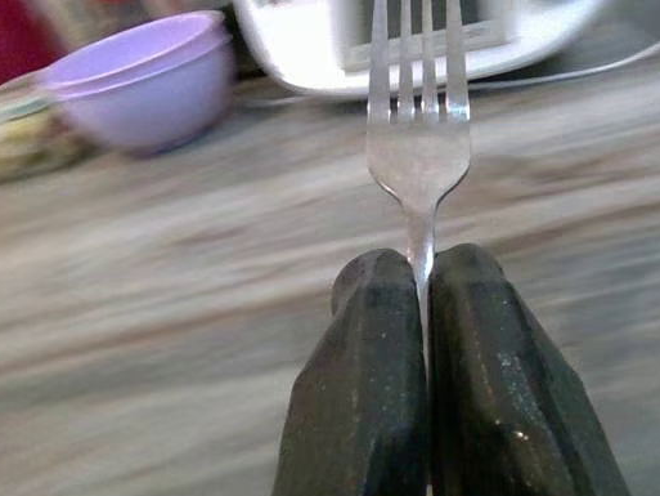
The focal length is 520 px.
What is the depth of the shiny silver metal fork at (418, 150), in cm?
12.1
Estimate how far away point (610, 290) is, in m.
0.154
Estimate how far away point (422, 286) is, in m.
0.096
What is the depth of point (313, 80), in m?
0.325
